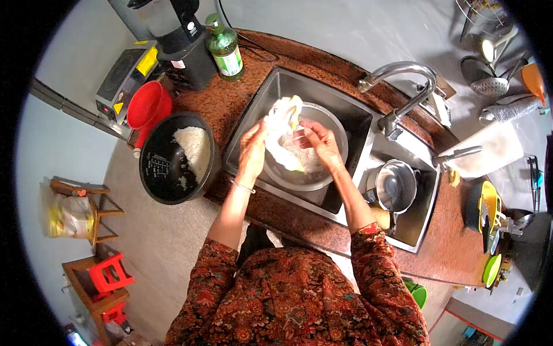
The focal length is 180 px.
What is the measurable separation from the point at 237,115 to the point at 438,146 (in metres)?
0.809

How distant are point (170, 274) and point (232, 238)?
147.5 cm

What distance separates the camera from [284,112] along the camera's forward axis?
369 mm

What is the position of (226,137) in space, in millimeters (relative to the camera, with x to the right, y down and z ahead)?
(-196, -119, 537)

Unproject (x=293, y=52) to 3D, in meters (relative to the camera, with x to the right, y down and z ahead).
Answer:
(0.019, -0.447, 0.539)

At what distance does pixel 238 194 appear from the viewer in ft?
1.123

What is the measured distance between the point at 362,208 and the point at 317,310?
0.788 feet

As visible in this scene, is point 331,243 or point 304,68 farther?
point 304,68

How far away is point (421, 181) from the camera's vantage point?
0.644m

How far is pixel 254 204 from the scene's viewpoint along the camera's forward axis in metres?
0.522

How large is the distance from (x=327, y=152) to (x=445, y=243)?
713 millimetres

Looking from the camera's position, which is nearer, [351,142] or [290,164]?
[290,164]

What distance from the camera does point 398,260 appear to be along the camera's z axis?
504 millimetres

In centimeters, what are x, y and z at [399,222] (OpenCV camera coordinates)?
(57.5, 24.4, 76.3)

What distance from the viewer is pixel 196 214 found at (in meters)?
1.283

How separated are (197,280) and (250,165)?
0.249 metres

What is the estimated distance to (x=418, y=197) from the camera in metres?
0.672

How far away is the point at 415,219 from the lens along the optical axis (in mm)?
698

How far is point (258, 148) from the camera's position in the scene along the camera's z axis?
34.3 cm

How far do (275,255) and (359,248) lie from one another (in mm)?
214
